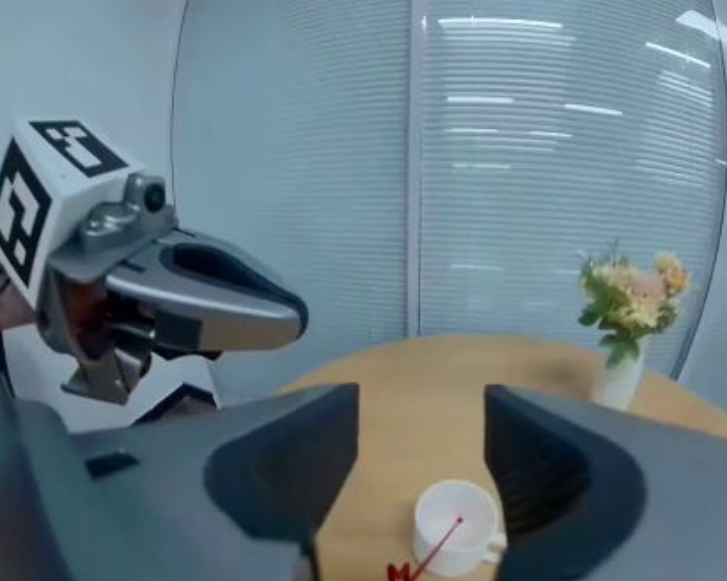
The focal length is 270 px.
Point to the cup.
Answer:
(460, 530)

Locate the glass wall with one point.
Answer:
(552, 124)

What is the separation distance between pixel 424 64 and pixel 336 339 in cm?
96.1

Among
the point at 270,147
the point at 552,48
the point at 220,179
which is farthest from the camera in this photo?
the point at 220,179

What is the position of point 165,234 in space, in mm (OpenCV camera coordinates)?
(-135, -33, 164)

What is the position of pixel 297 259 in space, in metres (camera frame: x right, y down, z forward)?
(-0.237, -0.107, 0.952)

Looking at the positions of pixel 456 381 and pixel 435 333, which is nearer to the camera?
pixel 456 381

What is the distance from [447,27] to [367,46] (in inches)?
9.80

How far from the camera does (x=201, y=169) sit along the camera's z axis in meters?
0.979

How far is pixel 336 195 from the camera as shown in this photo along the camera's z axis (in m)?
0.821

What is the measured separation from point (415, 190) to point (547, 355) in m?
0.590

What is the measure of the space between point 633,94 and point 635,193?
302 mm

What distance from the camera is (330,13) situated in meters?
0.612

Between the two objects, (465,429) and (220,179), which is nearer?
(465,429)

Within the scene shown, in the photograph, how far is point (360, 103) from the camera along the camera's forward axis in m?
0.693

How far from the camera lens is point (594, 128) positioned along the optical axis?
18.86 inches

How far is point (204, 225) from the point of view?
3.482 feet

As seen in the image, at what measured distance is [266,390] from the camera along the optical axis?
1.276 meters

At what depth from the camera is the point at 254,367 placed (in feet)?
4.080
